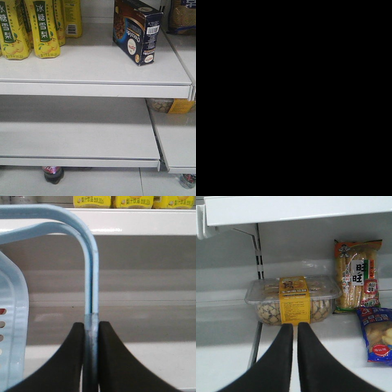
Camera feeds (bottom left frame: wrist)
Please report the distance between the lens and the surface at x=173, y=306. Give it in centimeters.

Somewhere near 67.5 cm.

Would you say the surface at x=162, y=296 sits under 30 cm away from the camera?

Nope.

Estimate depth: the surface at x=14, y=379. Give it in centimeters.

About 22.7 cm.

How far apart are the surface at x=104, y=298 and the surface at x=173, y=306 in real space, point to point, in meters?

About 0.231 m apart.

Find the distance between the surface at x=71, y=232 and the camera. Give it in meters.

I'd say 0.136 m.

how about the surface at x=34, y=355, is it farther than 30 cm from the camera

Yep.

